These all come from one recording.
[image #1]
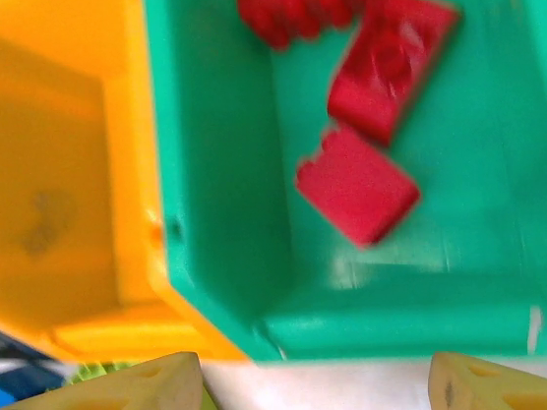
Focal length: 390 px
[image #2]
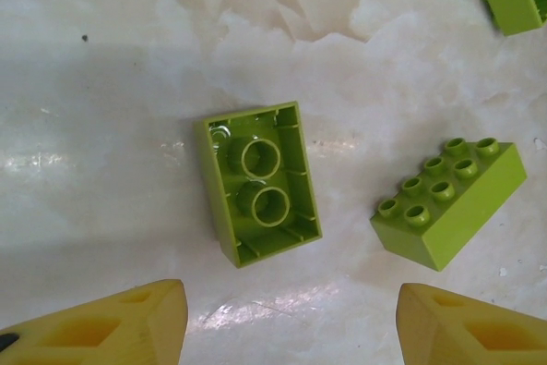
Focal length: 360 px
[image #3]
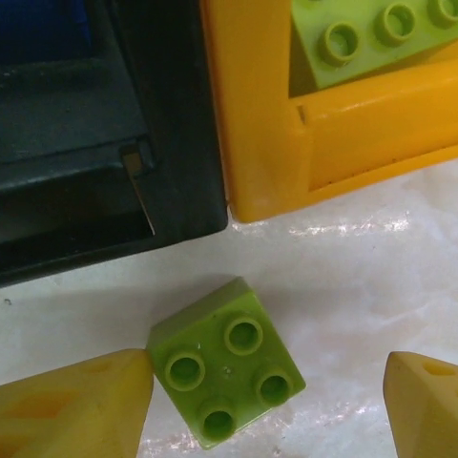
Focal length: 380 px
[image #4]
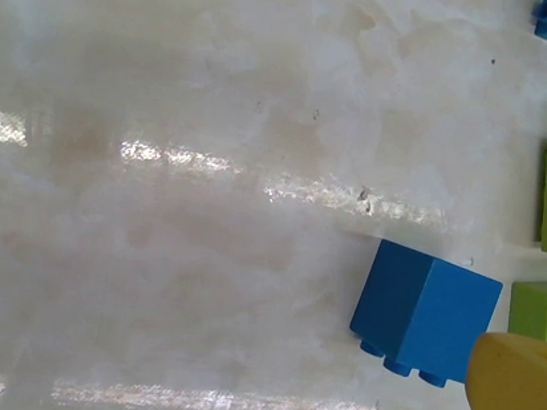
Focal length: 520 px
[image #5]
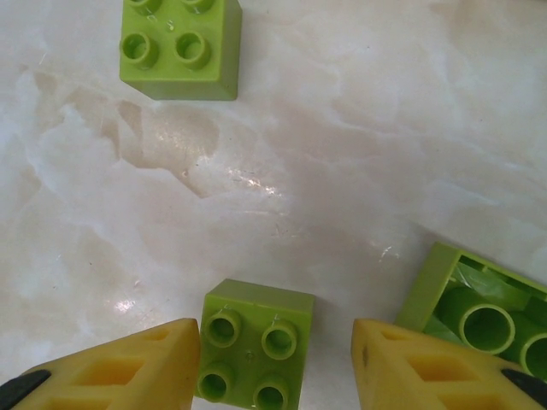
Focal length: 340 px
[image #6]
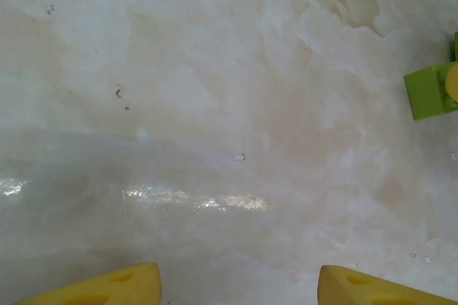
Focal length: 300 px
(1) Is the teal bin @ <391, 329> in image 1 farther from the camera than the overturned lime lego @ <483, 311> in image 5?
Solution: yes
